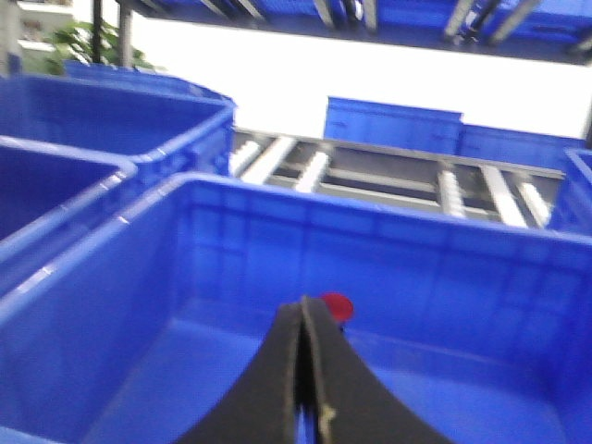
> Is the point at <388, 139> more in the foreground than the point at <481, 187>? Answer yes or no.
No.
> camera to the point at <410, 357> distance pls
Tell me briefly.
Maybe 48.5 cm.
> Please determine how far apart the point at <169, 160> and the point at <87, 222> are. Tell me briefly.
Roughly 16.2 cm in a straight line.
